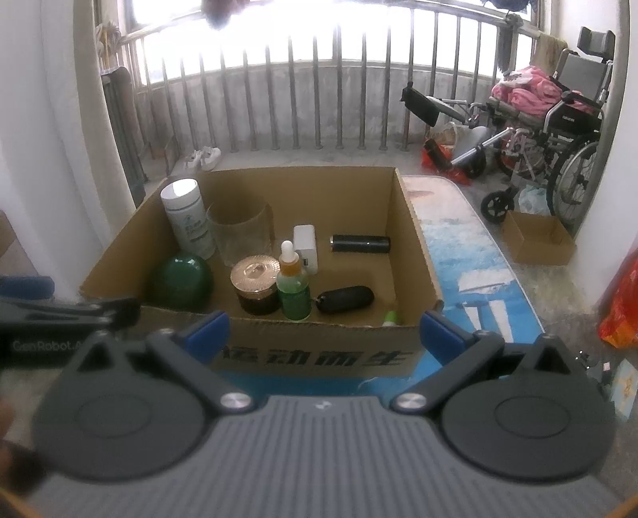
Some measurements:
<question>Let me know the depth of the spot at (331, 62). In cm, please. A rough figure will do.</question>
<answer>163cm</answer>
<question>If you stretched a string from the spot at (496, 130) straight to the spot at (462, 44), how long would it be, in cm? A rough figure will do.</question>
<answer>63cm</answer>
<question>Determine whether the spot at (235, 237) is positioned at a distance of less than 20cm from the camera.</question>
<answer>No</answer>
